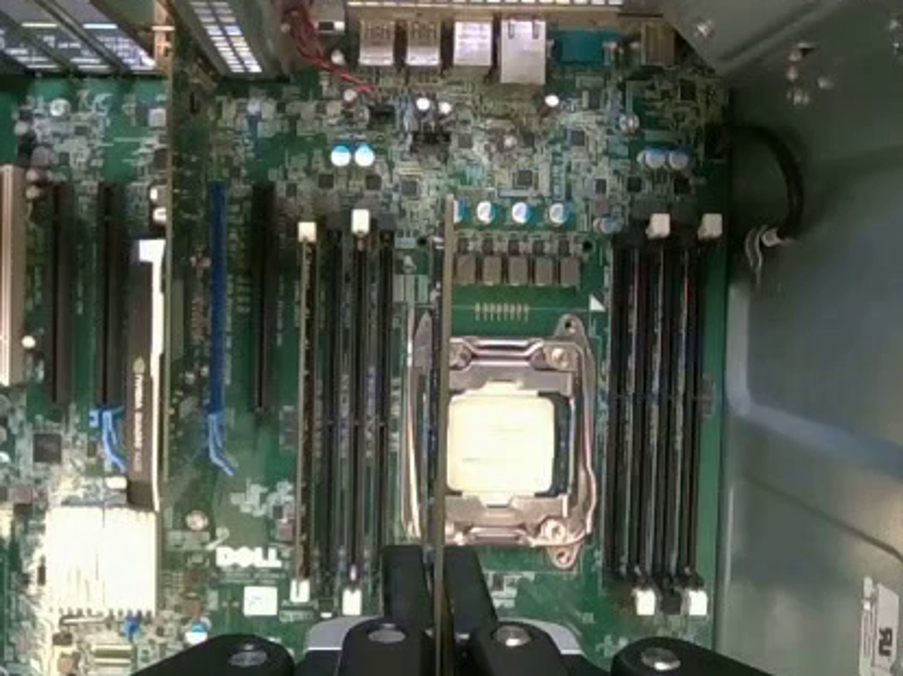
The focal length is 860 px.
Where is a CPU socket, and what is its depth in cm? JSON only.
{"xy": [524, 487], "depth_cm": 34.0}
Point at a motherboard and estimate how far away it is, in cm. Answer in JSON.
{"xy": [286, 328], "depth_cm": 34.6}
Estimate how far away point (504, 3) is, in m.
0.304
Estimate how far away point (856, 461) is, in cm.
25.0
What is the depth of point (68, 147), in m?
0.345
